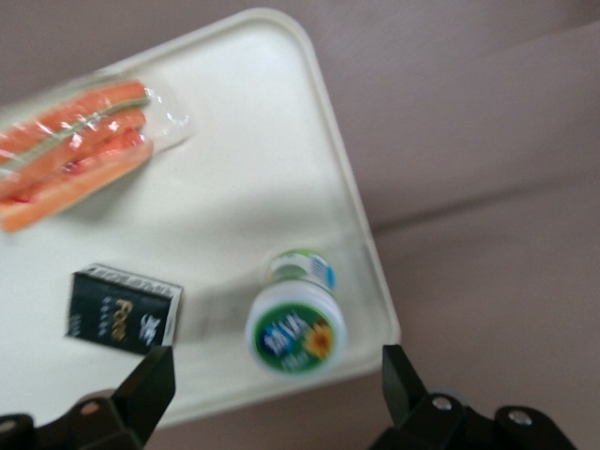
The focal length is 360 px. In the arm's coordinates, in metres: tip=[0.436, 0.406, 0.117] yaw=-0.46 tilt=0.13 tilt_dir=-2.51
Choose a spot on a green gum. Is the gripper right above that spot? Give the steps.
Green gum: pixel (295, 327)
Going straight down, the gripper lands at: (290, 309)
Offset right in the picture ≈ 0.002 m
Offset up in the picture ≈ -0.011 m
Picture right, in the arm's axes = (cos(yaw), sin(yaw)) = (cos(-0.46), sin(-0.46)) = (0.896, -0.444)
Picture up, in the arm's axes = (-sin(yaw), cos(yaw)) = (0.444, 0.896)
Move = offset right × picture right + offset up × picture up = 0.002 × (0.896, -0.444) + (-0.011) × (0.444, 0.896) = (-0.003, -0.011) m
Target = tip + move = (0.436, 0.406) + (-0.003, -0.011) = (0.433, 0.395) m
Distance to move = √((-0.003)² + (-0.011)²) = 0.011 m
Lined up (within 0.02 m)? 0.011 < 0.02, so yes
